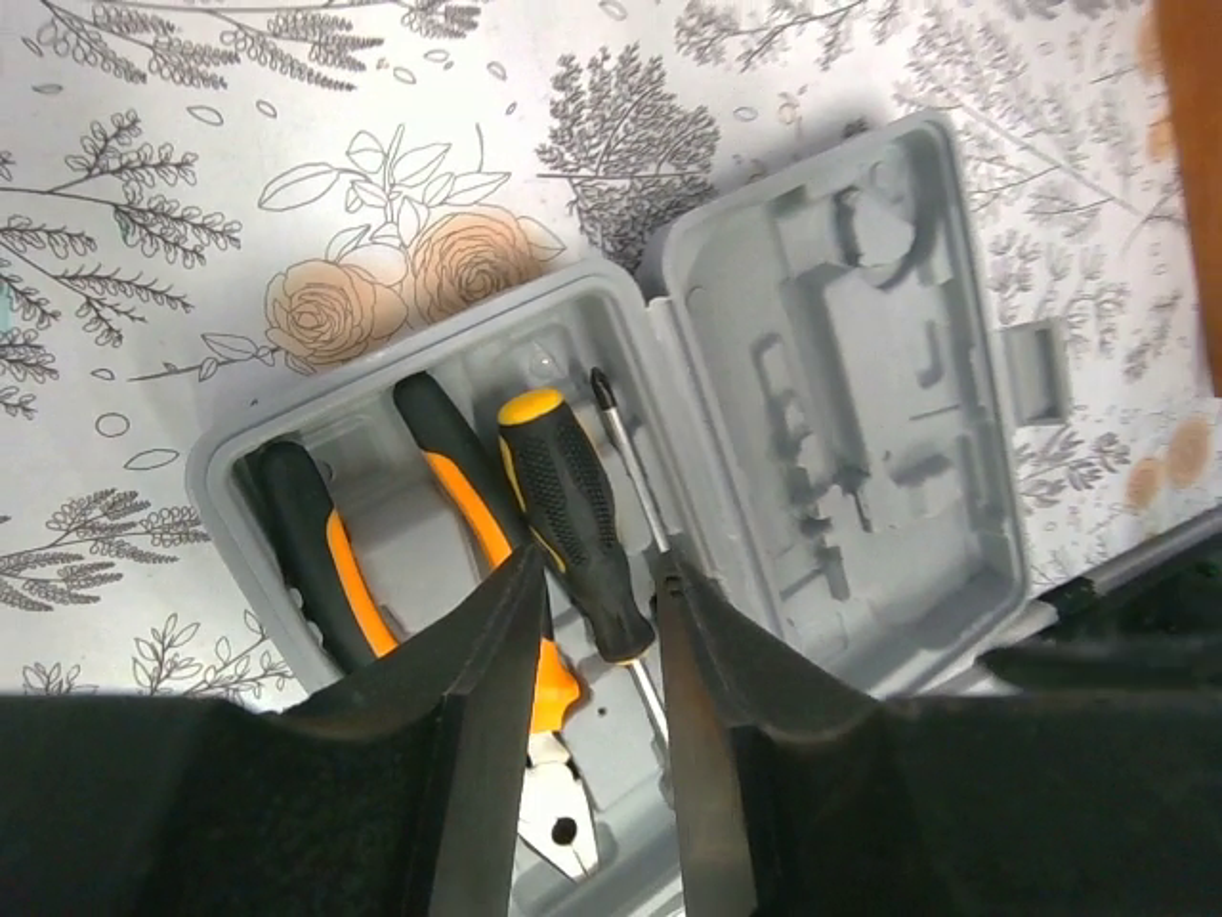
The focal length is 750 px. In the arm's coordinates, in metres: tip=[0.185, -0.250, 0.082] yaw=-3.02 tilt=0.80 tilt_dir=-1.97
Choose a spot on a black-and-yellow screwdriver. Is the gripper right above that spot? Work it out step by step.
Black-and-yellow screwdriver: at (554, 467)
Where the gripper would land: (507, 502)
Offset right in the image ≈ 0.010 m
Offset up in the image ≈ 0.010 m
Image right, in the arm's axes = (cos(yaw), sin(yaw)) = (cos(-3.02), sin(-3.02)) = (-0.993, -0.121)
Image up, in the arm's axes = (-sin(yaw), cos(yaw)) = (0.121, -0.993)
Move = offset right · image right + offset up · image up = 0.010 · (-0.993, -0.121) + 0.010 · (0.121, -0.993) = (-0.009, -0.011) m
Target = tip + move = (0.185, -0.250) + (-0.009, -0.011) = (0.176, -0.261) m
Distance to move = √((-0.009)² + (-0.011)²) = 0.014 m
Lined up (within 0.02 m)? 0.014 < 0.02, so yes
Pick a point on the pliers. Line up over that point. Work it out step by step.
Pliers: at (308, 533)
Where the gripper would land: (507, 502)
Offset right in the image ≈ -0.049 m
Offset up in the image ≈ -0.002 m
Image right, in the arm's axes = (cos(yaw), sin(yaw)) = (cos(-3.02), sin(-3.02)) = (-0.993, -0.121)
Image up, in the arm's axes = (-sin(yaw), cos(yaw)) = (0.121, -0.993)
Move = offset right · image right + offset up · image up = -0.049 · (-0.993, -0.121) + (-0.002) · (0.121, -0.993) = (0.048, 0.008) m
Target = tip + move = (0.185, -0.250) + (0.048, 0.008) = (0.233, -0.242) m
Distance to move = √(0.048² + 0.008²) = 0.049 m
Already lined up (within 0.02 m)? 0.049 ≥ 0.02, so no
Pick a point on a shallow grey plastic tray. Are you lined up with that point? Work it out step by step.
Shallow grey plastic tray: at (821, 409)
Where the gripper would land: (507, 502)
Offset right in the image ≈ 0.115 m
Offset up in the image ≈ 0.017 m
Image right, in the arm's axes = (cos(yaw), sin(yaw)) = (cos(-3.02), sin(-3.02)) = (-0.993, -0.121)
Image up, in the arm's axes = (-sin(yaw), cos(yaw)) = (0.121, -0.993)
Move = offset right · image right + offset up · image up = 0.115 · (-0.993, -0.121) + 0.017 · (0.121, -0.993) = (-0.112, -0.031) m
Target = tip + move = (0.185, -0.250) + (-0.112, -0.031) = (0.073, -0.281) m
Distance to move = √((-0.112)² + (-0.031)²) = 0.116 m
Lined up (within 0.02 m)? 0.116 ≥ 0.02, so no
